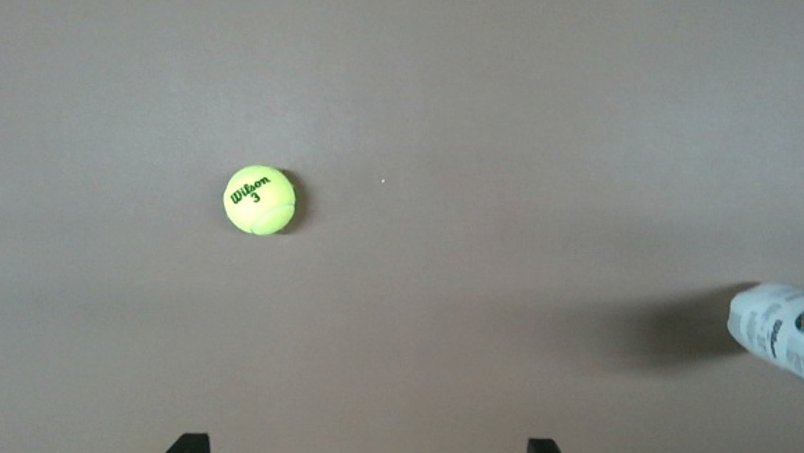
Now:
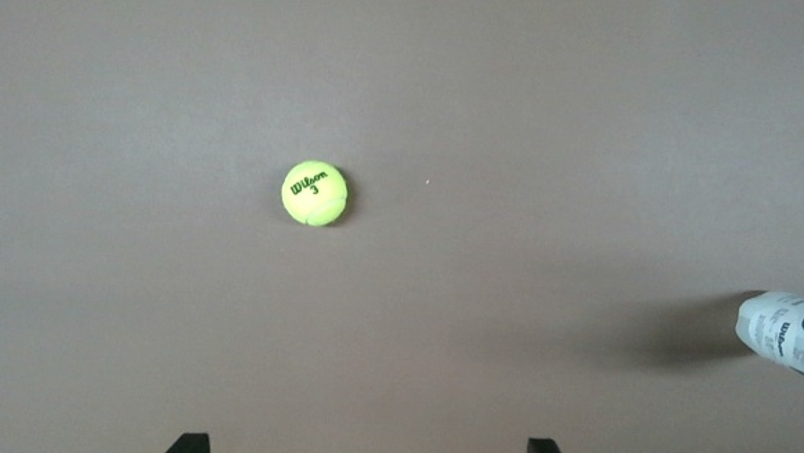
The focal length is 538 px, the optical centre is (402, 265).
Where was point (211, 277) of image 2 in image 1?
[161, 293]
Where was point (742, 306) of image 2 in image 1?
[733, 301]
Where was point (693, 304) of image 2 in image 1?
[680, 299]
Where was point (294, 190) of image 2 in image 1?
[234, 199]
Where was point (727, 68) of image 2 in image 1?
[708, 37]
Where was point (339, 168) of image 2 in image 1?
[286, 171]
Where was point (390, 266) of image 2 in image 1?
[349, 273]
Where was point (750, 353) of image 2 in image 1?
[742, 352]
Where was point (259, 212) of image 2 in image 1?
[207, 222]
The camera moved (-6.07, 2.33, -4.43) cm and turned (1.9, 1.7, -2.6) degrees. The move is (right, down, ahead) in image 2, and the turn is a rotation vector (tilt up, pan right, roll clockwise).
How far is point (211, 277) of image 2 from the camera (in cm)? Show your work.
Same point in image 1: (161, 293)
Lens distortion: small
Corrected for the turn = (161, 293) rotated by (-1.9, -1.7, 2.6) degrees = (140, 300)
Disparity in x = 140 - 211 = -71 px
Pixels from centre = 140 - 402 = -262 px
Depth = (focal length * move right - pixels from centre * move ahead) / disparity = (538 * (-6.07) - (-262) * (-4.43)) / (-71) = (-3265.66 - 1160.66) / (-71) = -4426.32 / (-71) = 62.3 cm
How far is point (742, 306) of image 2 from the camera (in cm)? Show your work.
Same point in image 1: (733, 301)
Lens distortion: small
Corrected for the turn = (733, 301) rotated by (-1.9, -1.7, 2.6) degrees = (710, 333)
Disparity in x = 710 - 742 = -32 px
Pixels from centre = 710 - 402 = 308 px
Depth = (focal length * move right - pixels from centre * move ahead) / disparity = (538 * (-6.07) - 308 * (-4.43)) / (-32) = (-3265.66 - (-1364.44)) / (-32) = -1901.22 / (-32) = 59.4 cm
